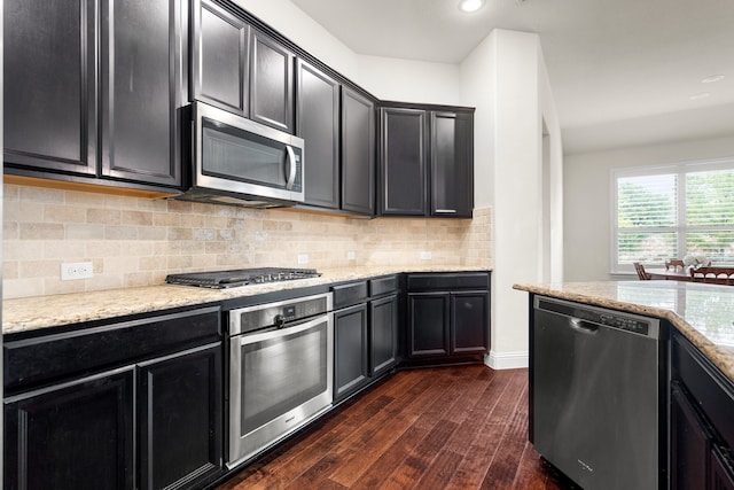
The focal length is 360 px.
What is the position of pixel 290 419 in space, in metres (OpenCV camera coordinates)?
(-0.42, 0.97, 2.02)

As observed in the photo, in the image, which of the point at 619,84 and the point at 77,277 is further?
the point at 619,84

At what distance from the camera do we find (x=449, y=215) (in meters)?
3.60

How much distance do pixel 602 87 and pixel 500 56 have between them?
2.05 metres

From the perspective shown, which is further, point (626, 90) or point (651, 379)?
point (626, 90)

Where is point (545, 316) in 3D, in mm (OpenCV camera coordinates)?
(887, 354, 1807)

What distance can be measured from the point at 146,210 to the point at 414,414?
2.08m

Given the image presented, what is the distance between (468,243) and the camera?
372 cm

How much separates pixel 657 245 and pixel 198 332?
25.1 ft

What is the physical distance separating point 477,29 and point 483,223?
1776 millimetres

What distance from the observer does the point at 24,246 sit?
1.57m

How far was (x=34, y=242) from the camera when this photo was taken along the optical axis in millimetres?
1597

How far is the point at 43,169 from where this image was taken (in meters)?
1.39

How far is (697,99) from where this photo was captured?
479cm

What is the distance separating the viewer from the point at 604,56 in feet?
12.4

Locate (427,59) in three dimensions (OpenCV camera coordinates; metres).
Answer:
(0.64, -1.97, 3.85)

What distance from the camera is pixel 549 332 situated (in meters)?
1.78

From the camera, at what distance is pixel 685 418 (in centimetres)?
113

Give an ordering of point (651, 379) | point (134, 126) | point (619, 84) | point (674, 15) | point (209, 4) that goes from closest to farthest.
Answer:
point (651, 379) < point (134, 126) < point (209, 4) < point (674, 15) < point (619, 84)

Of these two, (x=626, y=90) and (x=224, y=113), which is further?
(x=626, y=90)

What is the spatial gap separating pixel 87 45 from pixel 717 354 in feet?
7.63

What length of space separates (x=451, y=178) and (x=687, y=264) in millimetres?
3760

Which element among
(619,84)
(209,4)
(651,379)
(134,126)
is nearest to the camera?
(651,379)
